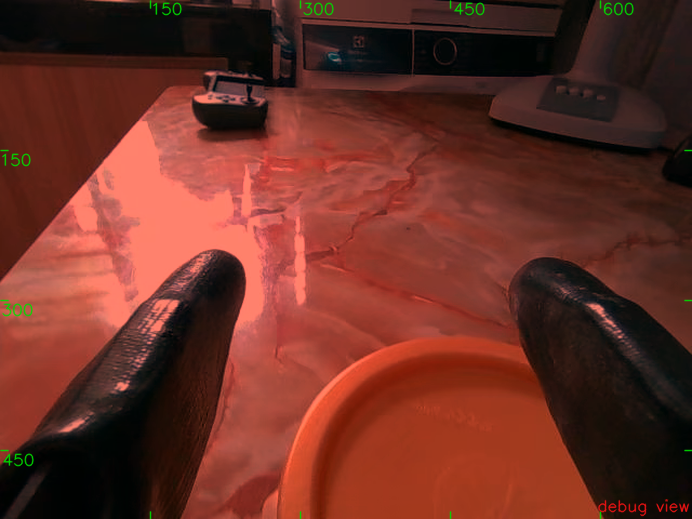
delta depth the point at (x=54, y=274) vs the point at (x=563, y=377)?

approximately 8.4in

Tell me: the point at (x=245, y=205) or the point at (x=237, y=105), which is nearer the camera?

the point at (x=245, y=205)

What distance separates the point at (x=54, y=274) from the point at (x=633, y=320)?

approximately 13.0in

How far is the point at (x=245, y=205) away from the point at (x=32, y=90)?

approximately 31.0in

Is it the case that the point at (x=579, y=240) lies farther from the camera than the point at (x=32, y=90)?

no

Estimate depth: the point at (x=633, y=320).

approximately 2.8in

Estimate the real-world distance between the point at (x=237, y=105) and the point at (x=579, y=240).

approximately 16.5in

